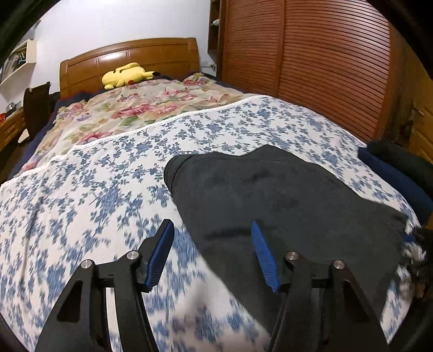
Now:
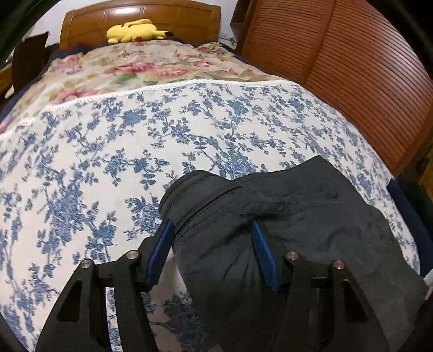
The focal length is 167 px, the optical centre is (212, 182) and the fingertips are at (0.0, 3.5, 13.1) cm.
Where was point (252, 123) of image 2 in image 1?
[224, 136]
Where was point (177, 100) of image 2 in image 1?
[170, 131]
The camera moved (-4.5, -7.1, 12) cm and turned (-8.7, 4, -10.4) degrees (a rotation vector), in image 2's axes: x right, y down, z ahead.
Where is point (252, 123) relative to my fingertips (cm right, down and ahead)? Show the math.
Same point in image 1: (224, 136)
Lens distortion: too large to triangulate
Depth: about 28.8 cm
Right of the camera: about 7.4 cm
Down from the camera: about -10.9 cm
Offset = (right, down, depth) - fingertips = (7.4, -10.9, 28.8) - (0.0, 3.5, 13.1) = (7.4, -14.4, 15.7) cm
If I closed now, would that point be between the fingertips? no
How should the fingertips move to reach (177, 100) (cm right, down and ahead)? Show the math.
Same point in image 1: (170, 131)
Lens distortion: too large to triangulate
Depth: about 28.5 cm
Right of the camera: about -6.7 cm
Down from the camera: about -15.6 cm
Offset = (right, down, depth) - fingertips = (-6.7, -15.6, 28.5) - (0.0, 3.5, 13.1) = (-6.7, -19.1, 15.4) cm
If I closed now, would that point be between the fingertips? no
